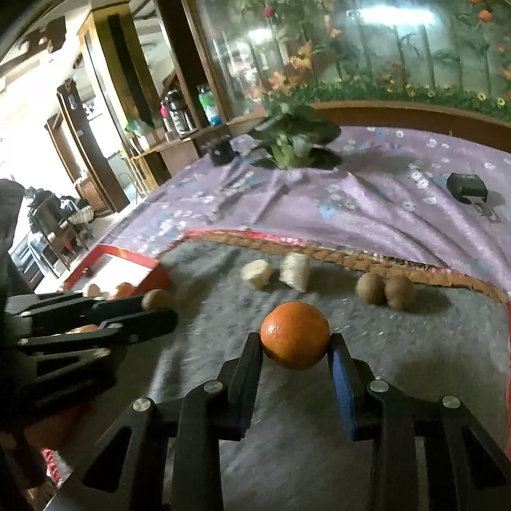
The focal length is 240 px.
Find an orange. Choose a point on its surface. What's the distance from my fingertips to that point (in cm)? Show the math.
Where the fingertips would meet: at (293, 346), depth ~ 12.9 cm
Orange: at (296, 332), depth ~ 10.5 cm
Ahead = object depth - fingertip depth = 10.5 - 12.9 = -2.4 cm
Right of the fingertips ~ 0.1 cm
Down from the fingertips ~ -1.3 cm
Total distance = sqrt(ahead**2 + right**2 + down**2) = sqrt((-2.4)**2 + 0.1**2 + (-1.3)**2) = 2.7 cm
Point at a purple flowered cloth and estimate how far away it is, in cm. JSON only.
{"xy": [385, 201], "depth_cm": 26.2}
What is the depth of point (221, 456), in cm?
12.2
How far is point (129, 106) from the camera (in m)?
1.341
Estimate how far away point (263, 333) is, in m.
0.113
